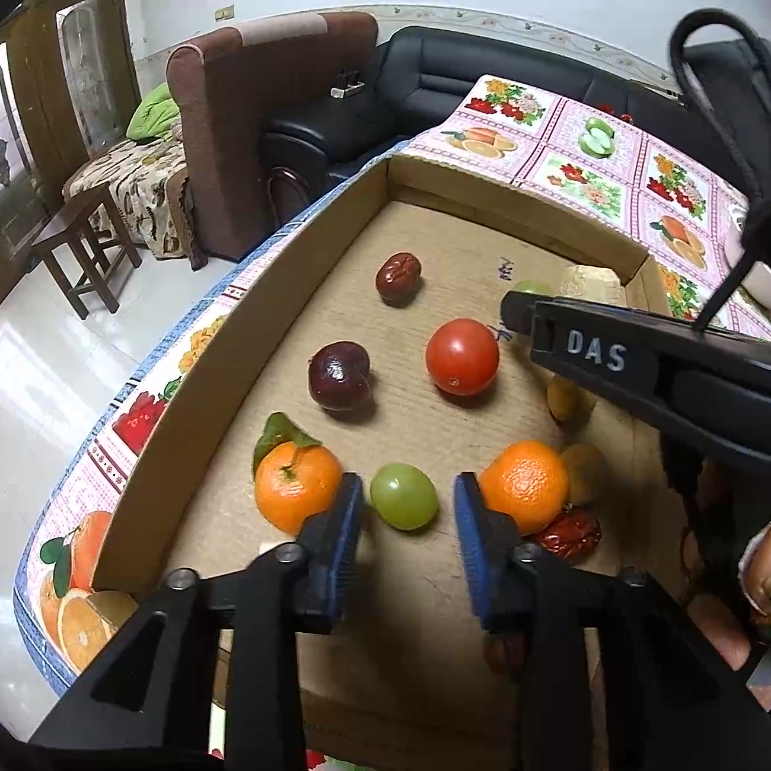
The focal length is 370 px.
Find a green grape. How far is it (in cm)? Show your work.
Location: (404, 495)
Edge pixels: (374, 475), (434, 521)
Apparent span = sqrt((434 - 374)^2 + (521 - 475)^2) = 76 px
Real span: about 2.8 cm
Depth = focal length * real span / apparent span = 370 * 2.8 / 76 = 13.6 cm
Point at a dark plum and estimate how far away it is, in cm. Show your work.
Location: (340, 384)
Edge pixels: (338, 341), (340, 412)
Apparent span = sqrt((340 - 338)^2 + (412 - 341)^2) = 71 px
Real span: about 2.9 cm
Depth = focal length * real span / apparent span = 370 * 2.9 / 71 = 15.1 cm
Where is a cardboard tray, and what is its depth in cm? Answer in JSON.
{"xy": [188, 379], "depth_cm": 12.1}
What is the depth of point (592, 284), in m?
0.184
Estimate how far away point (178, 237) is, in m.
1.197
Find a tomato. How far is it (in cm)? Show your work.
Location: (461, 365)
Edge pixels: (462, 318), (462, 398)
Apparent span = 398 - 318 = 80 px
Real span: about 3.4 cm
Depth = focal length * real span / apparent span = 370 * 3.4 / 80 = 15.7 cm
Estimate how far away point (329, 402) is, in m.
0.144
